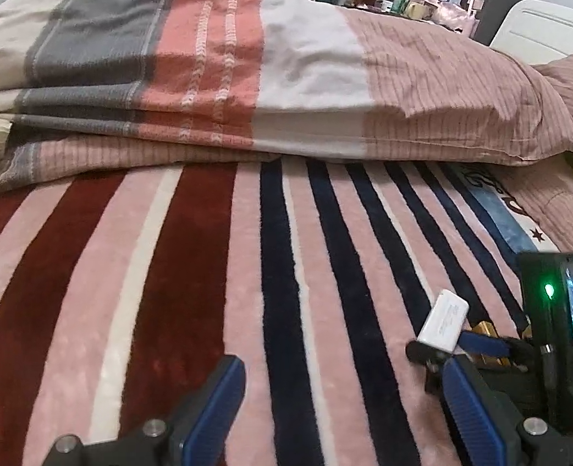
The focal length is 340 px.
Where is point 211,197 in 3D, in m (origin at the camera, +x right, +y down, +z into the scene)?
(-0.091, -0.044, 0.398)

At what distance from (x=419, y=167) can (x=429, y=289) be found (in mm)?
321

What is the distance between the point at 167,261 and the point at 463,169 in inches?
23.16

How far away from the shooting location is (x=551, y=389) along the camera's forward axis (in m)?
0.123

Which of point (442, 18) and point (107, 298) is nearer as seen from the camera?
point (107, 298)

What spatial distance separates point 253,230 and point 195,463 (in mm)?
298

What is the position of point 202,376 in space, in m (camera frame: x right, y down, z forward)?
(-0.064, 0.100, 0.222)

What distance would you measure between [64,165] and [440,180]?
599 millimetres

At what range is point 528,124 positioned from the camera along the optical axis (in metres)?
0.475

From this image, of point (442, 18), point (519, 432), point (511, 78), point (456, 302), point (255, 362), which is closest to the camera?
point (519, 432)

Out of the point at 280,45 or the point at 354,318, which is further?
the point at 280,45

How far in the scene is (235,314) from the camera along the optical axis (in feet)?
0.888

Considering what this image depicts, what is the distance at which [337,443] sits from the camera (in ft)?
0.641

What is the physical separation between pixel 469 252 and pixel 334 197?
19.6cm

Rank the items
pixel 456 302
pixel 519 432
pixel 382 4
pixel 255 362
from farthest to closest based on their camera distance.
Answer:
1. pixel 382 4
2. pixel 456 302
3. pixel 255 362
4. pixel 519 432

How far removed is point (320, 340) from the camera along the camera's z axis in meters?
0.263

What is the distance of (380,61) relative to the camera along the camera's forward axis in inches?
18.30

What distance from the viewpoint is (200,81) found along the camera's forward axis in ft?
1.351

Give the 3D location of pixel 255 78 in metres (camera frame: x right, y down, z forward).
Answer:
(-0.050, -0.215, 0.436)

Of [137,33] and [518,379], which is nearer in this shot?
[518,379]

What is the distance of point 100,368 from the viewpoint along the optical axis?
0.209 m

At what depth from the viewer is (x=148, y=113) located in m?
0.394

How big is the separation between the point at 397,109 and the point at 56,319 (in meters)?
0.486
